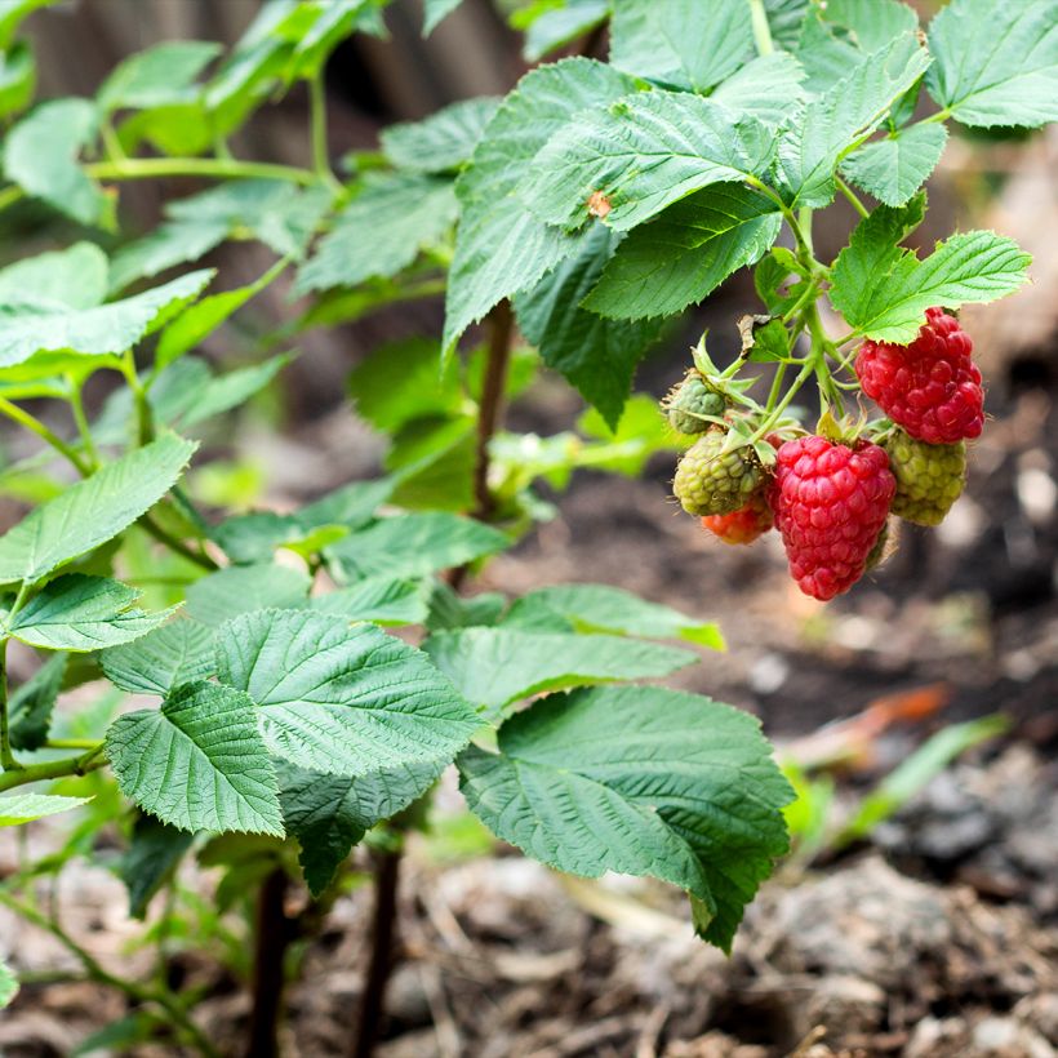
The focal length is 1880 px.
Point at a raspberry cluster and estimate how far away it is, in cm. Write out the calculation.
Pixel: (836, 463)
Edges: (689, 512), (981, 407)
Size in the image = sqrt((981 - 689)^2 + (512 - 407)^2) = 310 px
Real size: about 4.8 cm
Depth = focal length * real size / size in the image = 1880 * 4.8 / 310 = 29.1 cm
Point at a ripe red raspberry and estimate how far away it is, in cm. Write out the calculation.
Pixel: (830, 510)
Edges: (823, 599), (835, 444)
Size in the image = sqrt((835 - 823)^2 + (599 - 444)^2) = 155 px
Real size: about 2.4 cm
Depth = focal length * real size / size in the image = 1880 * 2.4 / 155 = 29.1 cm
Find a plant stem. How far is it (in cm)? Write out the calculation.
Pixel: (490, 404)
Edges: (480, 520), (503, 301)
Size in the image = sqrt((503 - 480)^2 + (520 - 301)^2) = 220 px
Real size: about 5.0 cm
Depth = focal length * real size / size in the image = 1880 * 5.0 / 220 = 42.7 cm
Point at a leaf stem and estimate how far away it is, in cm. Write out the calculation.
Pixel: (320, 133)
Edges: (316, 72), (334, 194)
Size in the image = sqrt((334 - 316)^2 + (194 - 72)^2) = 123 px
Real size: about 2.8 cm
Depth = focal length * real size / size in the image = 1880 * 2.8 / 123 = 42.8 cm
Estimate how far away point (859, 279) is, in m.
0.28
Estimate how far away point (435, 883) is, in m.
0.56
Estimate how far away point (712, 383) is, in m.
0.29
